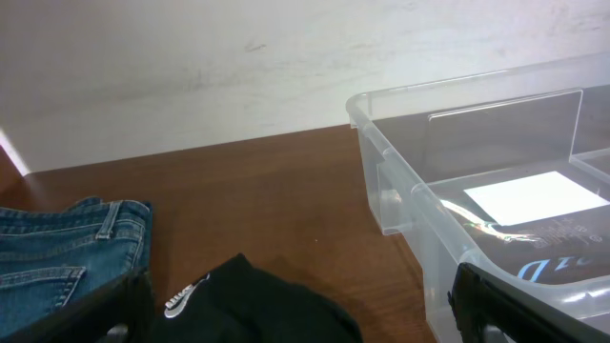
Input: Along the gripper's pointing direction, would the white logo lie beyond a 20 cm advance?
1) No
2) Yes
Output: 1
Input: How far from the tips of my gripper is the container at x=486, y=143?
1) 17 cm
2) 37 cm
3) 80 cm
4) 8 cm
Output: 2
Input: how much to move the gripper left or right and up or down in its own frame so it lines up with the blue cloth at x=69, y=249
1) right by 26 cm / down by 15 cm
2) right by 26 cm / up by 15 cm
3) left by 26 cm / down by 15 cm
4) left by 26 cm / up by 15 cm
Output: 3
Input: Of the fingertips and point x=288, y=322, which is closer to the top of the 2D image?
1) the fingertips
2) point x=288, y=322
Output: 1
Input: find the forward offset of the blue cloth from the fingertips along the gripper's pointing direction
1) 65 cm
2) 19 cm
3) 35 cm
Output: 2
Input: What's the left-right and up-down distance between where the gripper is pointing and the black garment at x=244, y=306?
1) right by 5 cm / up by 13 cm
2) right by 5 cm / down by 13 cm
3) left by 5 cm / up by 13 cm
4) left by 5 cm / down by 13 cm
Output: 4
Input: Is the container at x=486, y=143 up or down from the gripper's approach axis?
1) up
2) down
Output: 2
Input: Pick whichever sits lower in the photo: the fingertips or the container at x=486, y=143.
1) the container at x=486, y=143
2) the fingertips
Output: 2
